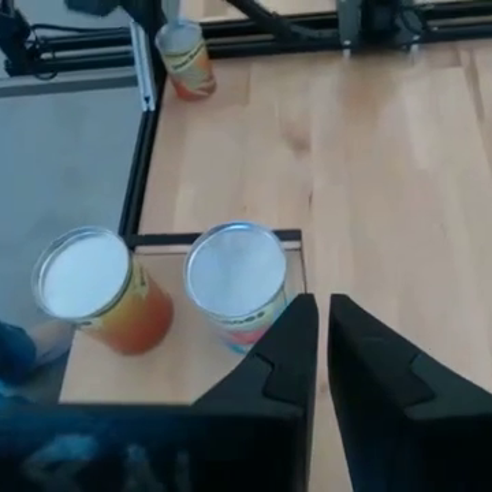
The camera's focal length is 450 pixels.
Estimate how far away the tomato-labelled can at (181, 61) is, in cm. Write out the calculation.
Actual size ≈ 6.2 cm
Endpoints: (166, 66), (206, 54)
Size in pixels = sqrt((206 - 166)^2 + (66 - 54)^2) = 42 px
Distance = focal length * actual size / size in pixels = 450 * 6.2 / 42 = 66.4 cm
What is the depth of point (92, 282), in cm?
30.0
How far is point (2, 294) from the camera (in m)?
1.532
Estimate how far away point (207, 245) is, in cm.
30.5
